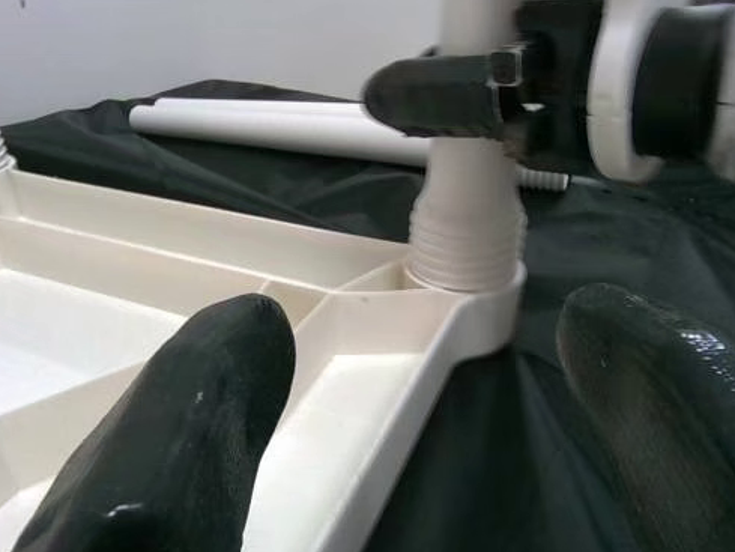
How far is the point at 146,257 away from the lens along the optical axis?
0.298 meters

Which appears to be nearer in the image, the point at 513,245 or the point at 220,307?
the point at 220,307

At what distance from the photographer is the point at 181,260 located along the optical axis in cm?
28.9

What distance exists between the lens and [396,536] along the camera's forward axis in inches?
7.71

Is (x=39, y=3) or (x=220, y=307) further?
(x=39, y=3)

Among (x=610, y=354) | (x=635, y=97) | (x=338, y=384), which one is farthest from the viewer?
(x=338, y=384)

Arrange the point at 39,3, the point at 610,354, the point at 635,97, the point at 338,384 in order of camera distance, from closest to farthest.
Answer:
the point at 610,354 < the point at 635,97 < the point at 338,384 < the point at 39,3

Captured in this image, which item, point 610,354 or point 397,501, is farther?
point 397,501

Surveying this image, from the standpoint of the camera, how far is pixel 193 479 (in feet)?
0.197

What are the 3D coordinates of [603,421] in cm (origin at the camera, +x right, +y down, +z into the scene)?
(3.4, 2.1, 8.7)

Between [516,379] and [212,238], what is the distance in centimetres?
16.7

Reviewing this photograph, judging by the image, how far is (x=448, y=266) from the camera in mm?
255

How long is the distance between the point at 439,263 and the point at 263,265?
0.098m

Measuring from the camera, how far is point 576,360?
0.095 meters

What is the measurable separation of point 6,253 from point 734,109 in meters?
0.356

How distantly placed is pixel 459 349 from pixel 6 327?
21.7 centimetres

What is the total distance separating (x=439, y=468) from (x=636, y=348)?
0.510ft

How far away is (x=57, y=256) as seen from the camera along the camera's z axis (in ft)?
1.072

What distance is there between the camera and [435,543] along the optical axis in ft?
0.634

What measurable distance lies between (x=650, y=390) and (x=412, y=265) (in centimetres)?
19.6

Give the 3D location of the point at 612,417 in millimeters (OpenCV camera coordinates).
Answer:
(34, 20, 84)

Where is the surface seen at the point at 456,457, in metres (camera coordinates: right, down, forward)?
(0.033, 0.068, 0.225)

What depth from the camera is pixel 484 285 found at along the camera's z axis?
25.7 centimetres
